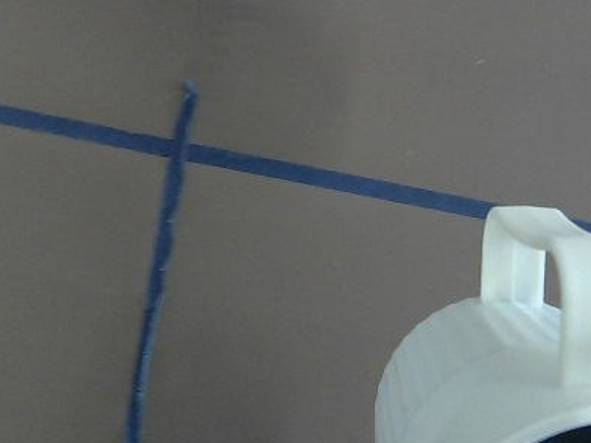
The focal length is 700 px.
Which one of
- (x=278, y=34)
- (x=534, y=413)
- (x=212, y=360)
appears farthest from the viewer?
(x=212, y=360)

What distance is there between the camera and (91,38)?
35.8 cm

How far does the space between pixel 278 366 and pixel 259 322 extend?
0.026 meters

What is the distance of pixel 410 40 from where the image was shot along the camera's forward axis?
0.356 metres

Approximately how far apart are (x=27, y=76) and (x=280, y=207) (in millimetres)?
143

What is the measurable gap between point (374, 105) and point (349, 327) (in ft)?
0.391

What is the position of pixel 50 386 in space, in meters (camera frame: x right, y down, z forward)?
(-0.128, 0.086, 0.386)

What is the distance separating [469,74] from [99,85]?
0.190m

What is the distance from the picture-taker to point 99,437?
390mm

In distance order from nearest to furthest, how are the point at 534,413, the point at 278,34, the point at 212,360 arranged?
1. the point at 534,413
2. the point at 278,34
3. the point at 212,360

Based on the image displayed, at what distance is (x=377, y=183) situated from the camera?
1.209 ft

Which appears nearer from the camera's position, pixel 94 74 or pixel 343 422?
pixel 94 74

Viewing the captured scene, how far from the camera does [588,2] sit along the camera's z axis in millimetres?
352

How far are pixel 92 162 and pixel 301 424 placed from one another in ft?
0.581

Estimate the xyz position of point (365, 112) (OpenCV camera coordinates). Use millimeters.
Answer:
(36, -57, 363)

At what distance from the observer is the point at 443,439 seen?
0.143 metres

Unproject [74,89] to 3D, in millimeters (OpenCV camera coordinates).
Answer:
(-111, -67, 362)

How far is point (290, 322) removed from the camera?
38.0cm

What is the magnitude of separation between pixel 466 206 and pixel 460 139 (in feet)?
0.117

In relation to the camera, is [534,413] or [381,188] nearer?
[534,413]

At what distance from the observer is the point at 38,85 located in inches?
14.25

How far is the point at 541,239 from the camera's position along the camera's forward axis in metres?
0.157
